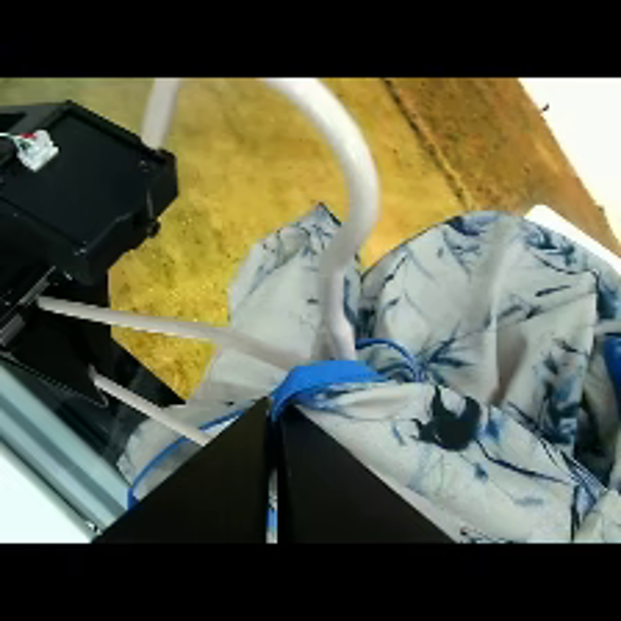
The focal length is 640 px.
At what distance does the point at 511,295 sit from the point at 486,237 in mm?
45

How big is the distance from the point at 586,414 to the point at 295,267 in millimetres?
196

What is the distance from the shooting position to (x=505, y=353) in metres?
0.385

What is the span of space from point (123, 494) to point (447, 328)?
24.8cm

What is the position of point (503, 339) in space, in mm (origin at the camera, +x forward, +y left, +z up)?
(388, -143, 3)

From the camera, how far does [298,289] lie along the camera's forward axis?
41.2 cm

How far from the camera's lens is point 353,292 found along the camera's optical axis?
41.6 cm

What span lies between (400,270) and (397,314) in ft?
0.102

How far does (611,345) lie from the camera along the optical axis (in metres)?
0.377

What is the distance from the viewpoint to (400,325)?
0.402 metres

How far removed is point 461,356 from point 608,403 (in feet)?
0.281

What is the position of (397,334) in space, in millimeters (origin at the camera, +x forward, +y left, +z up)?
(400, -81, 7)

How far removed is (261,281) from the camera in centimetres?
41.8

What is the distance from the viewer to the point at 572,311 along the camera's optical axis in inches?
15.08

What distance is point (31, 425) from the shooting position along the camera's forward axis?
45.9 cm

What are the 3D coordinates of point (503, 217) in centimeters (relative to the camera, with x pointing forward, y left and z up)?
(42.0, -15.4, 8.4)

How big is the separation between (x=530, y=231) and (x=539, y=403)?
11.6cm

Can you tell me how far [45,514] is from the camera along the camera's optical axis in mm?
445
